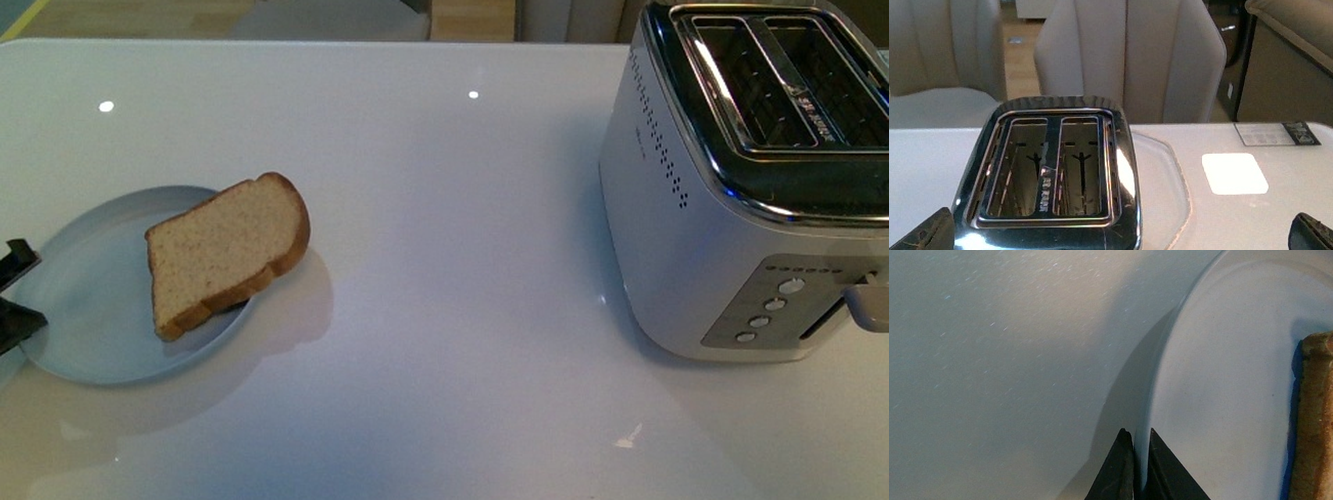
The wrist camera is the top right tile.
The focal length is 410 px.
[INFO] Vertical TCP aim correction toward the toaster at (x=1047, y=233) (wrist cam): down
[INFO] the toaster at (x=1047, y=233) left or right of hand: left
